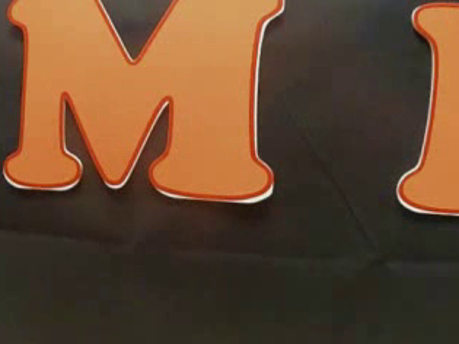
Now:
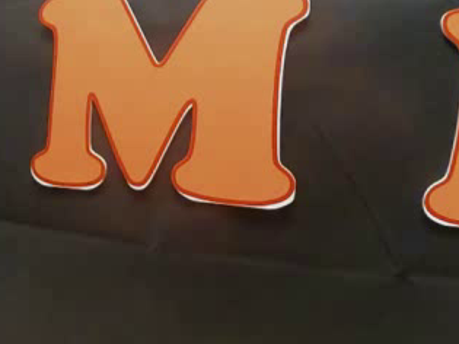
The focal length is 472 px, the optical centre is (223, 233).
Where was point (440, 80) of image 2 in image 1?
[412, 73]
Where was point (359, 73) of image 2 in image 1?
[332, 68]
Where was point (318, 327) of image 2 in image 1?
[299, 317]
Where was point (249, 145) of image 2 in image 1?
[227, 140]
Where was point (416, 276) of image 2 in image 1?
[393, 263]
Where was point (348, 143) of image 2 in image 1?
[324, 136]
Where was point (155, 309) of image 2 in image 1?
[135, 308]
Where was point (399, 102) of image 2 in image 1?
[373, 96]
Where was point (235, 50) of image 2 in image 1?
[210, 46]
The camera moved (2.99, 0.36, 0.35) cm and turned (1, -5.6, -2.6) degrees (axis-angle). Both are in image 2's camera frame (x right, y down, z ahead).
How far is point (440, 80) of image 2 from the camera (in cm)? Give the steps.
Same point in image 1: (412, 73)
Lens distortion: too large to triangulate
Depth: about 44.7 cm
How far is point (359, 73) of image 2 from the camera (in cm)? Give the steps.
Same point in image 1: (332, 68)
Lens distortion: too large to triangulate
Depth: about 46.9 cm
